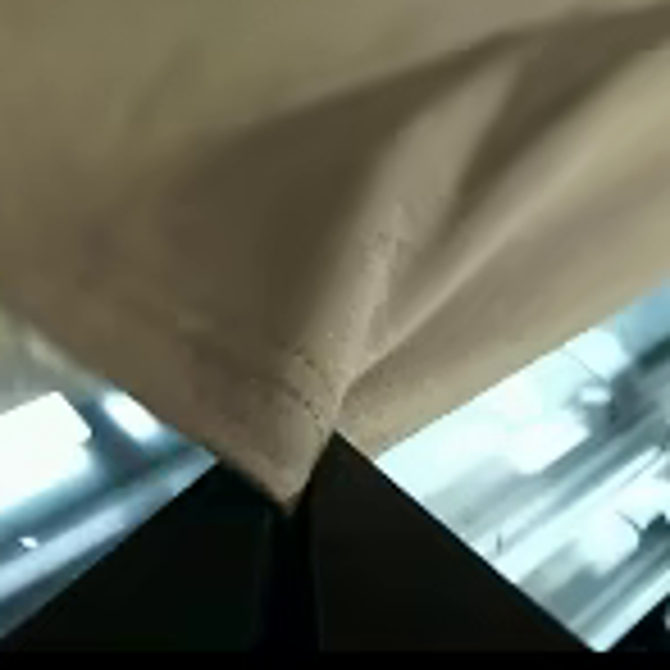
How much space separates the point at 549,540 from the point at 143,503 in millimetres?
246

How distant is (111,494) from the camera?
0.365 meters

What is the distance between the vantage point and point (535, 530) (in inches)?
21.42

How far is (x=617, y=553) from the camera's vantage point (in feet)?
2.199

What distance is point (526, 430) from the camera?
0.527 meters

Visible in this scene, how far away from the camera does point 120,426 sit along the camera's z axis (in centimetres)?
35.4

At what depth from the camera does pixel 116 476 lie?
1.189ft

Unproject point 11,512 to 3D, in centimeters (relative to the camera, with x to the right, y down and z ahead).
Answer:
(-10.0, 5.5, 33.7)

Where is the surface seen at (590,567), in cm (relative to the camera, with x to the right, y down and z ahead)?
(14.8, 13.5, 65.0)

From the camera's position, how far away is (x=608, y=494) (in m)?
0.576

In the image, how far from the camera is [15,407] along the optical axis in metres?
0.320

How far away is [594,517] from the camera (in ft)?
1.868

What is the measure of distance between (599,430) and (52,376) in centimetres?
34.3

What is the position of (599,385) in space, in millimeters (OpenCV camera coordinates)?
(134, 25, 563)

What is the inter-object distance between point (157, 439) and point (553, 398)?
0.231 m
